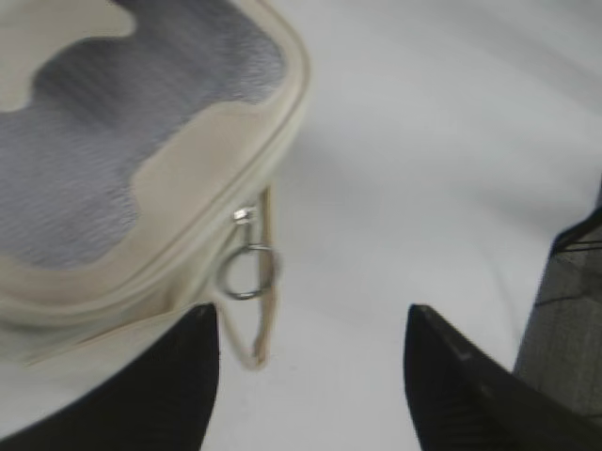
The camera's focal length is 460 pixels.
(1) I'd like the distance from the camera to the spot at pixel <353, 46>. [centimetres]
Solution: 42.7 centimetres
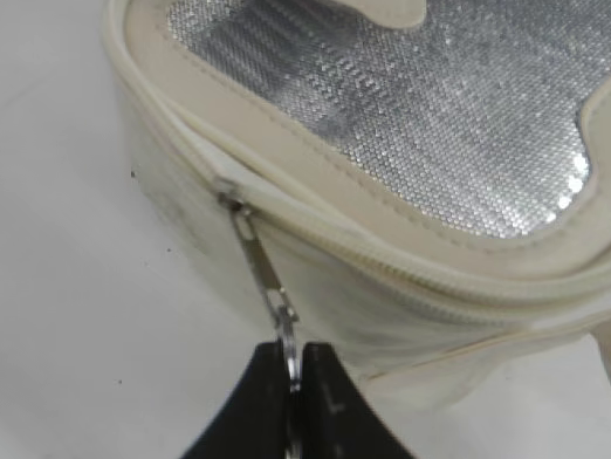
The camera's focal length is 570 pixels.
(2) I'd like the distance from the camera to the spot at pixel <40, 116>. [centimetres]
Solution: 32.4 centimetres
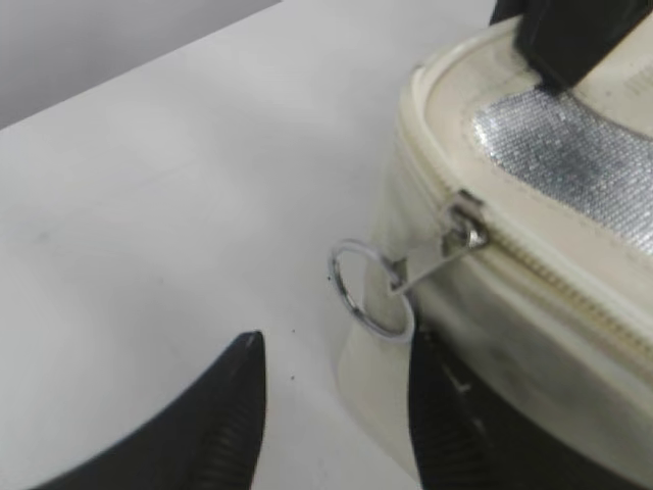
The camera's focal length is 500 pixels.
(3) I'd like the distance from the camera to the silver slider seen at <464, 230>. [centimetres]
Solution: 9.6 centimetres
